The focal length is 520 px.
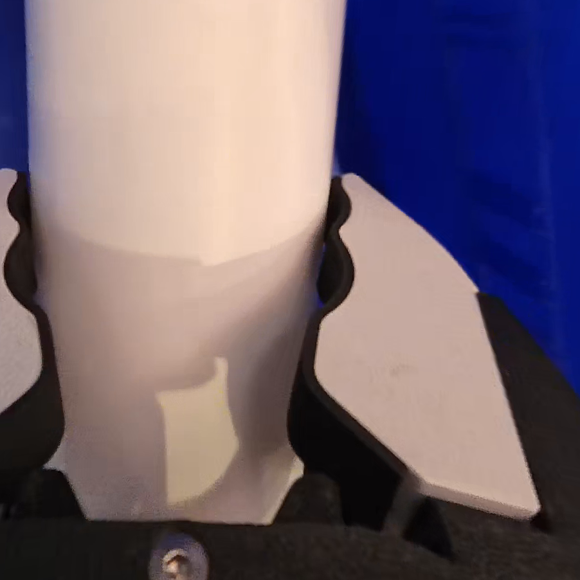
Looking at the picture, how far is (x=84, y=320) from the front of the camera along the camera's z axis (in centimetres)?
10.4

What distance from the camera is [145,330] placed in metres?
0.103

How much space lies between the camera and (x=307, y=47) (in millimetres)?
92

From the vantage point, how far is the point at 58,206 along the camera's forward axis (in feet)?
0.315

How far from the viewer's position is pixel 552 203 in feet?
0.449

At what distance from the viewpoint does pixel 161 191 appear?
91 mm

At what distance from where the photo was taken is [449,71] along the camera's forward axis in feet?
0.457

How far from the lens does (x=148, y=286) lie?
9.9 centimetres
